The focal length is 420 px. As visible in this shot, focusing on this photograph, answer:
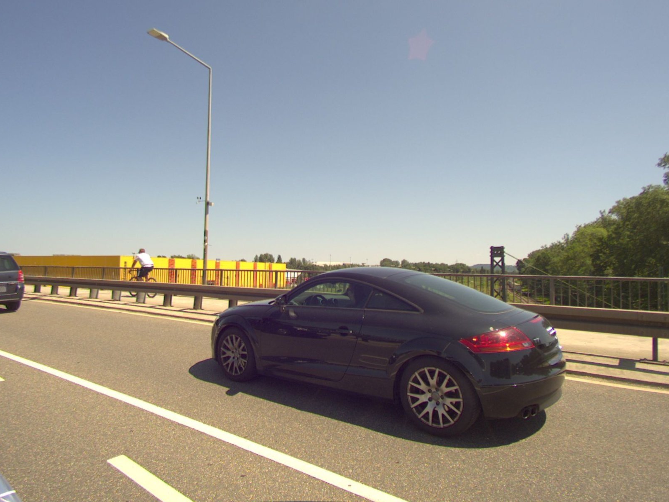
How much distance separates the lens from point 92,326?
8.74 meters

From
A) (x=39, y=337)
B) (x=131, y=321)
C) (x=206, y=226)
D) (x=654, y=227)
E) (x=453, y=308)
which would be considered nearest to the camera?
(x=453, y=308)

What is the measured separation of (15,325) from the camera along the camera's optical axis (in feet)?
28.9

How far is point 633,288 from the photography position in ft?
269

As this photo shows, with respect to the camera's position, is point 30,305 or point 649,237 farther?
point 649,237

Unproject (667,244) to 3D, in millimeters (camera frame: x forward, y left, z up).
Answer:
(72888, -54502, 1111)

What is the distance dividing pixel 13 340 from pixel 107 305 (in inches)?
202

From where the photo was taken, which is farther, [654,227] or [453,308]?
[654,227]

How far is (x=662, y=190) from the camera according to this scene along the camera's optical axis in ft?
220

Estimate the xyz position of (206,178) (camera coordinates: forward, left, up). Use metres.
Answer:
(15.19, 4.76, 2.64)

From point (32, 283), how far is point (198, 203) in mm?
6327

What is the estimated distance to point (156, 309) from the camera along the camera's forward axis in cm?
1109

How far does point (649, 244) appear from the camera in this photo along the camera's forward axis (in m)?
75.5

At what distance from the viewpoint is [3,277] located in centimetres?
969

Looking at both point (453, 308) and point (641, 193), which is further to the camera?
point (641, 193)

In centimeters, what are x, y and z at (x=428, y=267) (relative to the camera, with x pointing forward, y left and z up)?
(460, -101, -17)

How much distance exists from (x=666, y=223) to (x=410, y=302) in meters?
82.1

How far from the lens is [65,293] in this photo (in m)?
16.2

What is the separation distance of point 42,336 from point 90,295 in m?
9.19

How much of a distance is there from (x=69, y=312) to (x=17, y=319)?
4.49ft

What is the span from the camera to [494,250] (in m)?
12.6

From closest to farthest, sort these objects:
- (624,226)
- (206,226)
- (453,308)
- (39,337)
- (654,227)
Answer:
(453,308)
(39,337)
(206,226)
(654,227)
(624,226)

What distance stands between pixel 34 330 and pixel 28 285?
8.86 ft
